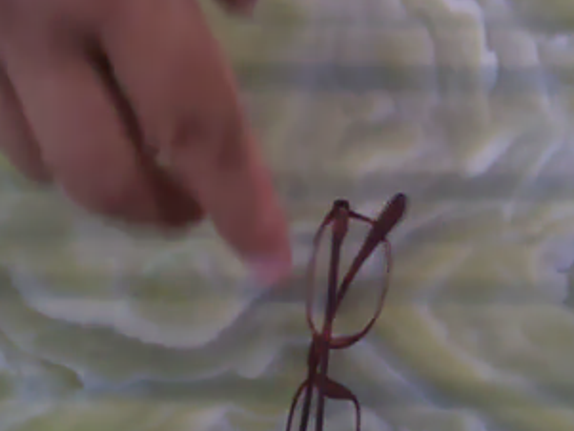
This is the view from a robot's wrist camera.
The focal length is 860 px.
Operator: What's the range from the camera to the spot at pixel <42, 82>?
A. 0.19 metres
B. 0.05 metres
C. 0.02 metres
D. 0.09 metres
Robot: A. 0.19 metres
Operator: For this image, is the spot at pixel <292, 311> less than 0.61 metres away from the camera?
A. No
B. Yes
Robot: B. Yes
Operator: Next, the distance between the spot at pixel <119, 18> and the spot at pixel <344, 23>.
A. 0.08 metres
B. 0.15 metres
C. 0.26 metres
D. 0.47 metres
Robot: B. 0.15 metres
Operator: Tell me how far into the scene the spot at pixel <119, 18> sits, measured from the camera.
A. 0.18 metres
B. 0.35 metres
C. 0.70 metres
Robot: A. 0.18 metres
